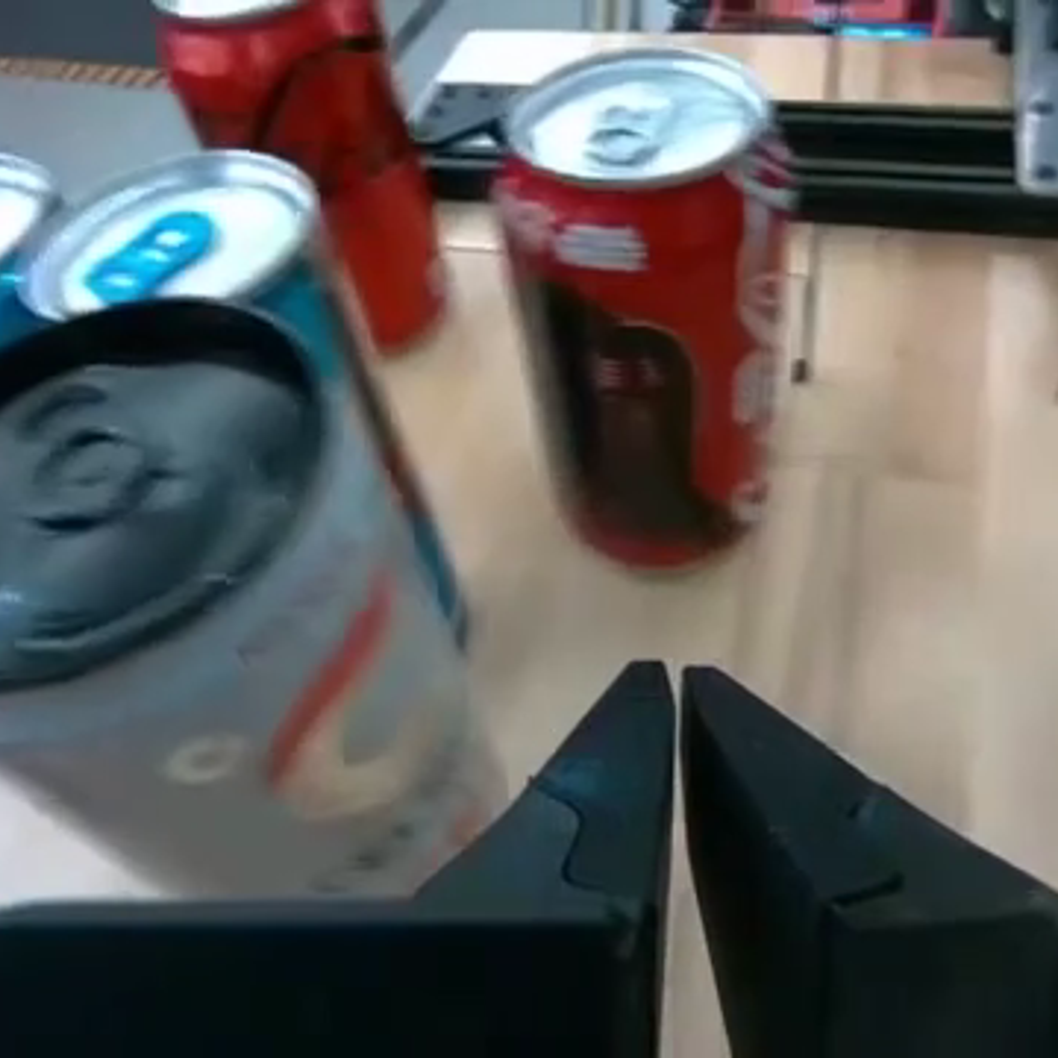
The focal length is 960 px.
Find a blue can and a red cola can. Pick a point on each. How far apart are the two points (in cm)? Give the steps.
Blue can: at (198, 230), depth ≈ 16.7 cm
Red cola can: at (642, 186), depth ≈ 18.3 cm
Offset across the image ≈ 8.0 cm
Depth offset = 18.3 - 16.7 = 1.6 cm
Total distance = √(offset across the image² + depth offset²) = √(8.0² + 1.6²) = 8.2 cm
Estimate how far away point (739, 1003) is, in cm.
7.9
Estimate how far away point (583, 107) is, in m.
0.201
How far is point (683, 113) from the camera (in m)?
0.195
